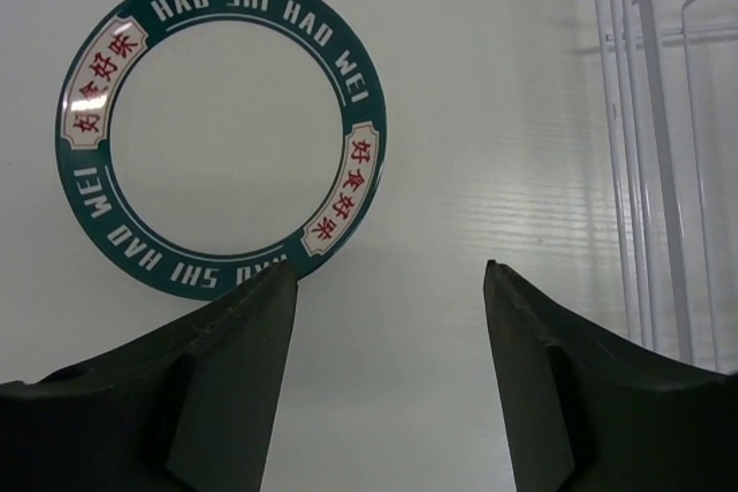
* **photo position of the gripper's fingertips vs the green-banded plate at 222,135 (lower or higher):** lower
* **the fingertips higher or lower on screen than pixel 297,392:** higher
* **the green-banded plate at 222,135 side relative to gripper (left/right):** left
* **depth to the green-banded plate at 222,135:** 0.29 m
